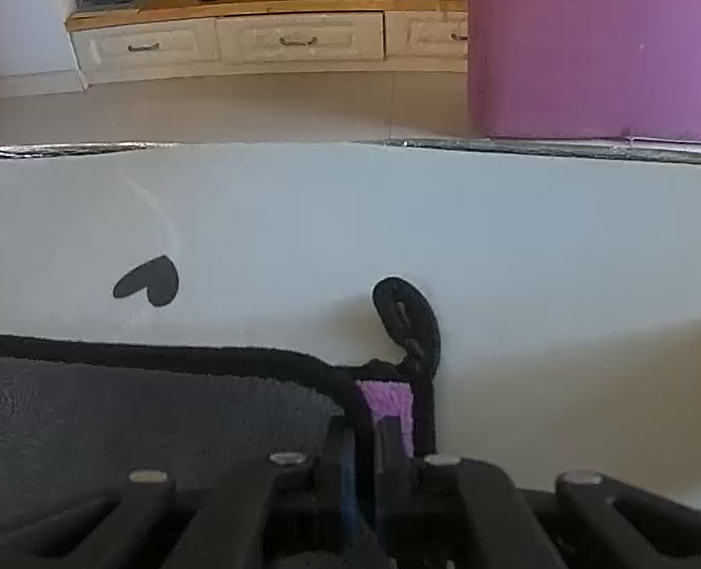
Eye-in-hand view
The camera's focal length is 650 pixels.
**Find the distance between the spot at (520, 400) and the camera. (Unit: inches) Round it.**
8in

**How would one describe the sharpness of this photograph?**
The image is somewhat soft and lacks fine detail.

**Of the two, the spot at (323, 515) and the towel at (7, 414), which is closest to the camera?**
The spot at (323, 515)

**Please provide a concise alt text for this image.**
A dark gripper reaches over a white surface towards folded grey fabric with black edging and a hanging loop.

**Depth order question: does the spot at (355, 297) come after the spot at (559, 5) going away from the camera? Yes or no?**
No

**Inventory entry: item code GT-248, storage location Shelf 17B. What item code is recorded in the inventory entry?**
GT-248

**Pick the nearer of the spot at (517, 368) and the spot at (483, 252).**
The spot at (517, 368)

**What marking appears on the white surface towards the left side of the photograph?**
A dark heart shape

